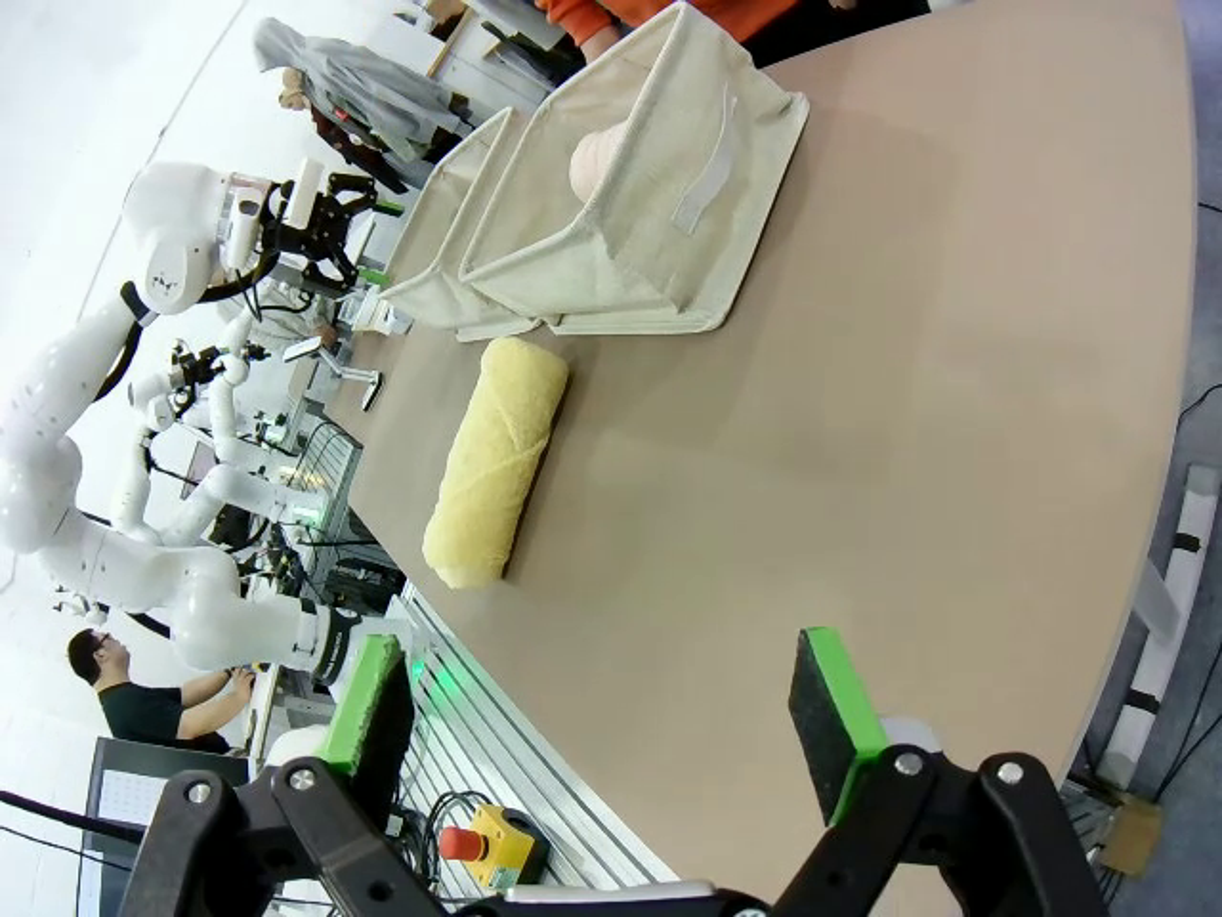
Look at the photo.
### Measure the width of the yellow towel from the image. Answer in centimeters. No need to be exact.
8

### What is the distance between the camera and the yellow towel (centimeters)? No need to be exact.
59

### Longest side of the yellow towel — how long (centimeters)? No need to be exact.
22

